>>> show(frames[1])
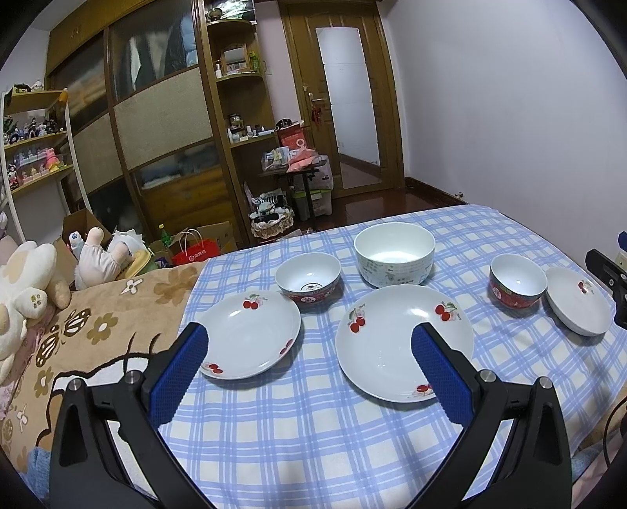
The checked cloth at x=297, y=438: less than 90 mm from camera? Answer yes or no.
no
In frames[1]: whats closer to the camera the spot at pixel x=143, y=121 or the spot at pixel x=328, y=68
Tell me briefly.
The spot at pixel x=143, y=121 is closest.
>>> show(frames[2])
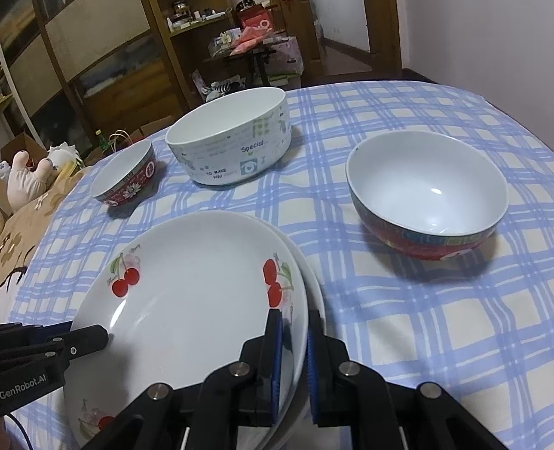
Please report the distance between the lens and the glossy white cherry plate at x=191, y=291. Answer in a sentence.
The camera is 180 mm from the glossy white cherry plate at x=191, y=291.
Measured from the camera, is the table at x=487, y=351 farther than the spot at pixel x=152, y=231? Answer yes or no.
no
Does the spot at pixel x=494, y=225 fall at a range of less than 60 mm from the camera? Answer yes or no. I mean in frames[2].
no
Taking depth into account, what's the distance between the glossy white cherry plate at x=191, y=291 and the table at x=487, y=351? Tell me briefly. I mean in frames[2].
Around 198 mm.
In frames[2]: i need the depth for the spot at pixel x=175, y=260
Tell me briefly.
194 mm.
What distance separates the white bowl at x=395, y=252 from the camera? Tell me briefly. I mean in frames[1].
About 473 mm.
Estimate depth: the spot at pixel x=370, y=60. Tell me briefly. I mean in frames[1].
I'd estimate 1600 mm.
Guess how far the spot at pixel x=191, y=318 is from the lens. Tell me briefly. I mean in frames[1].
That's 412 mm.
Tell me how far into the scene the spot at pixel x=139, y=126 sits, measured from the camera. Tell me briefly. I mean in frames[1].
Depth: 1057 mm.
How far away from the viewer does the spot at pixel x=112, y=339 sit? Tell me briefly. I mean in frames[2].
Close to 163 mm.
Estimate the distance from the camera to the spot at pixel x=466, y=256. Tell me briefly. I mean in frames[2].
The depth is 151 mm.
